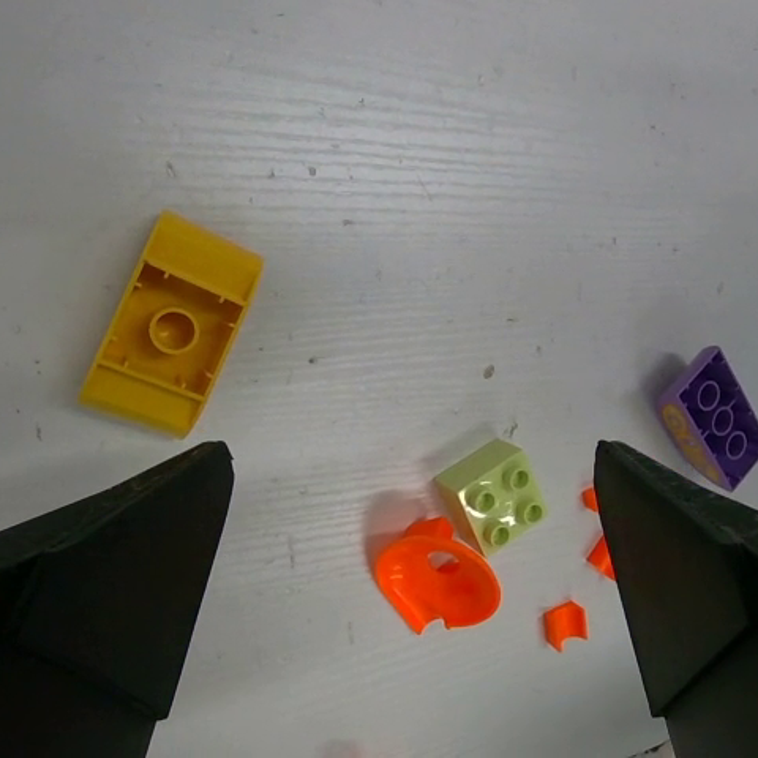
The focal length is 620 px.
Question: Would panning the wrist camera slightly left bring the purple brick at x=706, y=414 nearer the image centre?
Answer: no

Question: Printed on a clear overhead transparency and flipped over, which side of the pale green brick at x=488, y=490 would the purple brick at x=706, y=414 show up on, left or right?
Answer: left

